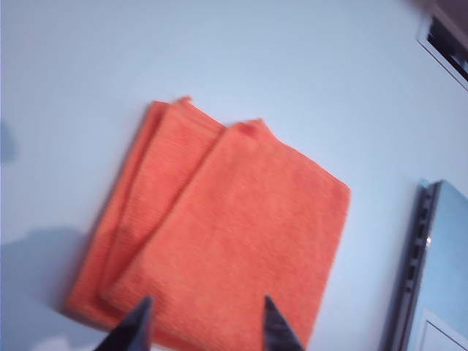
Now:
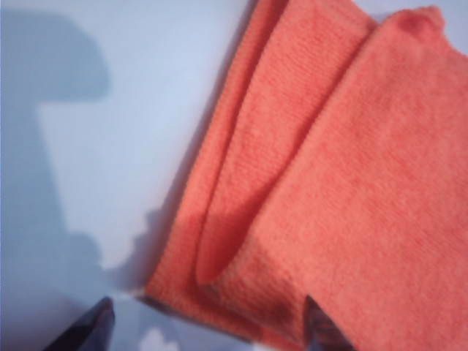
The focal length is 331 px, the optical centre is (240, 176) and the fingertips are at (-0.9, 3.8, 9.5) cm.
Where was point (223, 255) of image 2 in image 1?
[117, 274]
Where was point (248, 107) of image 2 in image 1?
[138, 184]
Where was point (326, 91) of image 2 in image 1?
[191, 172]
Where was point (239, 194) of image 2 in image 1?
[130, 238]
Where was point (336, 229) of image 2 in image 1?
[199, 259]
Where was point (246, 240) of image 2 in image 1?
[132, 265]
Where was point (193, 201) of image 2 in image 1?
[100, 245]
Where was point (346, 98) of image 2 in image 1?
[204, 176]
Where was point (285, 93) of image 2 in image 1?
[163, 174]
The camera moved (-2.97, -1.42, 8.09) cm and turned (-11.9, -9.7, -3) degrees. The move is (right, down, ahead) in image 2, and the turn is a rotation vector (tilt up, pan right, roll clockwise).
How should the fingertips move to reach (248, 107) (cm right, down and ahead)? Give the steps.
In image 1: (138, 184)
Lens distortion: small
Corrected for the turn = (138, 184) rotated by (11.9, 9.7, 3) degrees = (197, 112)
Shift in x = 197 − 248 = -51 px
Pixels from centre = 197 − 240 = -43 px
Depth = (focal length × move right − pixels from centre × move ahead) ÷ shift = (331 × (-2.97) − (-43) × 8.09) ÷ (-51) = (-983.07 − (-347.87)) ÷ (-51) = -635.2 ÷ (-51) = 12.5 cm
Right of the camera = (x − centre x) × depth ÷ focal length = (248 − 240) × 12.5 ÷ 331 = 0.3 cm
Down from the camera = (y − centre y) × depth ÷ focal length = (107 − 176) × 12.5 ÷ 331 = -2.6 cm
Offset = (right, down, depth) − fingertips = (0.3, -2.6, 12.5) − (-0.9, 3.8, 9.5) = (1.2, -6.4, 3.0) cm
If I closed now, would that point be between the fingertips? no
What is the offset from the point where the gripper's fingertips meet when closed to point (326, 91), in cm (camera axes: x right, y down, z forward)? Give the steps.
In image 1: (191, 172)
Lens distortion: small
Corrected for the turn = (191, 172) rotated by (11.9, 9.7, 3) degrees = (249, 101)
Shift in x = 249 − 326 = -77 px
Pixels from centre = 249 − 240 = 9 px
Depth = (focal length × move right − pixels from centre × move ahead) ÷ shift = (331 × (-2.97) − 9 × 8.09) ÷ (-77) = (-983.07 − 72.81) ÷ (-77) = -1055.88 ÷ (-77) = 13.7 cm
Right of the camera = (x − centre x) × depth ÷ focal length = (326 − 240) × 13.7 ÷ 331 = 3.6 cm
Down from the camera = (y − centre y) × depth ÷ focal length = (91 − 176) × 13.7 ÷ 331 = -3.5 cm
Offset = (right, down, depth) − fingertips = (3.6, -3.5, 13.7) − (-0.9, 3.8, 9.5) = (4.5, -7.3, 4.2) cm
If I closed now, would that point be between the fingertips? no
